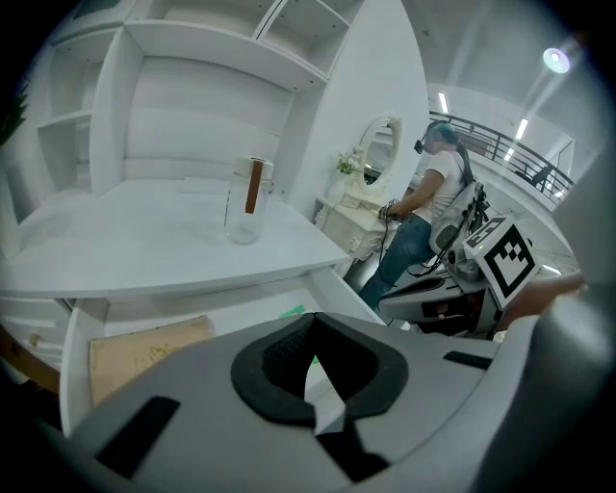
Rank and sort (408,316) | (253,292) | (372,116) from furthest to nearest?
(372,116) → (253,292) → (408,316)

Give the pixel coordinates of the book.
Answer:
(144, 351)

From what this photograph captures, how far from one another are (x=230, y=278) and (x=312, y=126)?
593 millimetres

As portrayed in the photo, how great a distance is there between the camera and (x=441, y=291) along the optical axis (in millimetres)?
128

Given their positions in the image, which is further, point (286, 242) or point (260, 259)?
point (286, 242)

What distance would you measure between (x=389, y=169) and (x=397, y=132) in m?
0.397

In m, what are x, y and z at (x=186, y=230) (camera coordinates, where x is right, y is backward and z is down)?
(-0.261, -0.253, -0.031)

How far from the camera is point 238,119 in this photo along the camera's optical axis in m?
0.490

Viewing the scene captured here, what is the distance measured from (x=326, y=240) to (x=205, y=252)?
0.324 m

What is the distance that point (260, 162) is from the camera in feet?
0.665

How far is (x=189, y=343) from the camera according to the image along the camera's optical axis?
6.53 inches

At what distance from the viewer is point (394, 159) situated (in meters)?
1.289

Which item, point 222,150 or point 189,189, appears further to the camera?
point 222,150

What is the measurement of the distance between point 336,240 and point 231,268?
78.5 cm

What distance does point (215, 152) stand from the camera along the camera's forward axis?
0.520m

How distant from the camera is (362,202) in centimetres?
116.9

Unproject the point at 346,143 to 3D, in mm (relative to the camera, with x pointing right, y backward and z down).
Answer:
(268, -903, -725)

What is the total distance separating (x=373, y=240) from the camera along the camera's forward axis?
0.899m
